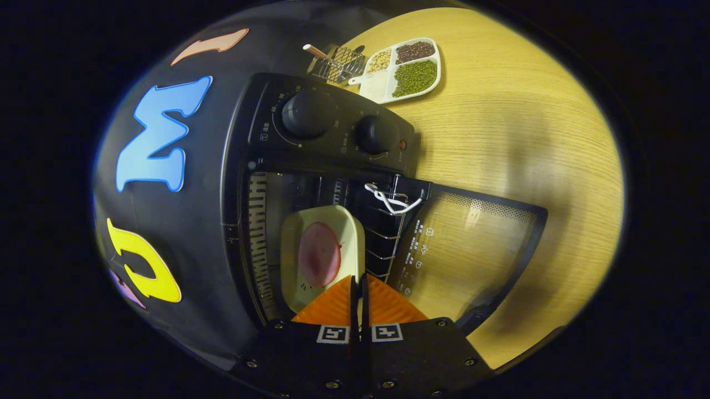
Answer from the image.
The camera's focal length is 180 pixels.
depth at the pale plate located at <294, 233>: 209 mm
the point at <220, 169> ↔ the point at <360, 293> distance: 137 mm
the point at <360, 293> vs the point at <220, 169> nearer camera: the point at <220, 169>
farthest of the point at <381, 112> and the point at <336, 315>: the point at <381, 112>
